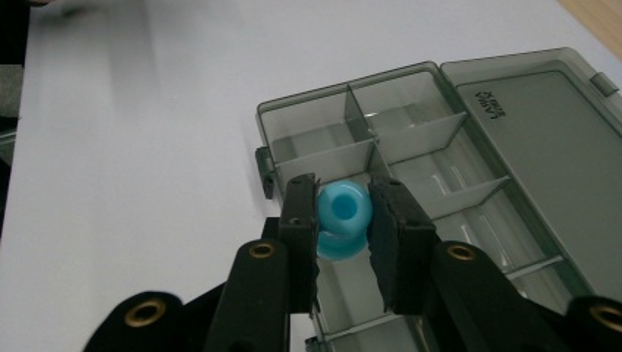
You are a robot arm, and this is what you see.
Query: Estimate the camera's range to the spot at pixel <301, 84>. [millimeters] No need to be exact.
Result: 275 mm, roughly.
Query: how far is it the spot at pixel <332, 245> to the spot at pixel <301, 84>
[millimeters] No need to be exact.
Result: It's about 204 mm.
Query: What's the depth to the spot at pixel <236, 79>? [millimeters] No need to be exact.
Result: 279 mm, roughly.
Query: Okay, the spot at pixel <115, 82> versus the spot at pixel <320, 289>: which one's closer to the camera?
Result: Looks like the spot at pixel <320, 289>.
